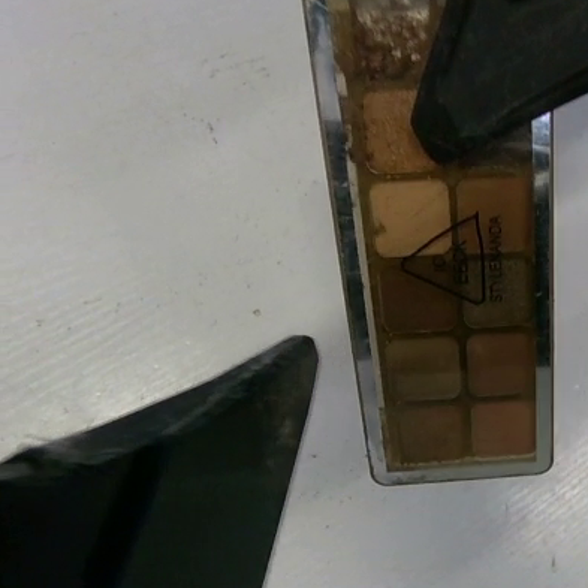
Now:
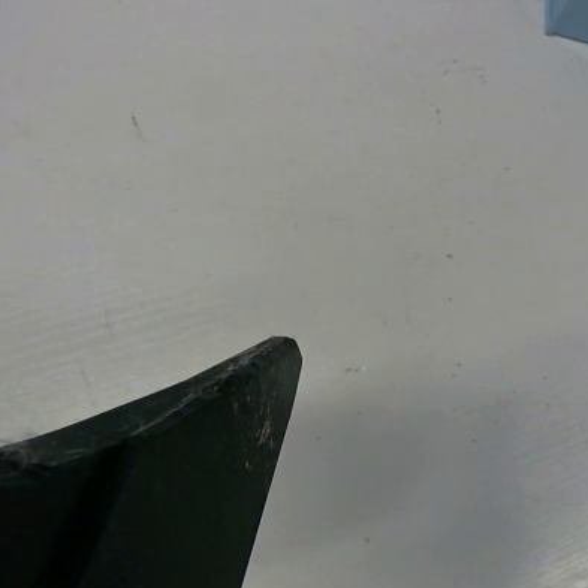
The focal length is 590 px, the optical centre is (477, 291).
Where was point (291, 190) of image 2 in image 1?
[21, 277]
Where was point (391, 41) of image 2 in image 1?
[128, 43]
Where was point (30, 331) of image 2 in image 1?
out of view
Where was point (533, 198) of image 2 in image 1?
hidden
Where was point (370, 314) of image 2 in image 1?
hidden
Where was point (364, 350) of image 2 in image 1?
hidden
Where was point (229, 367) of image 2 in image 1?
on the gripper
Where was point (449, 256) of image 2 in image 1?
[257, 311]
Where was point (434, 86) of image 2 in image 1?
[200, 93]
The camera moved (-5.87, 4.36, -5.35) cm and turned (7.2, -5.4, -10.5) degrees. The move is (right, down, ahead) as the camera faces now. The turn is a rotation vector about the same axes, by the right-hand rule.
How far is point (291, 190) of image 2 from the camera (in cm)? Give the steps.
In image 1: (21, 277)
Lens distortion: too large to triangulate
Estimated depth ≈ 29.1 cm
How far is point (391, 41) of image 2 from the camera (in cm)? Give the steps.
In image 1: (128, 43)
Lens distortion: small
Without the rotation = (128, 43) rotated by (-7.2, 5.4, 10.5) degrees = (252, 86)
Parallax in x = 252 - 391 = -139 px
Pixels from centre = 252 - 477 = -225 px
Depth = (focal length × move right - pixels from centre × move ahead) / parallax = (590 × (-5.87) - (-225) × (-5.35)) / (-139) = (-3463.3 - 1203.75) / (-139) = -4667.05 / (-139) = 33.6 cm
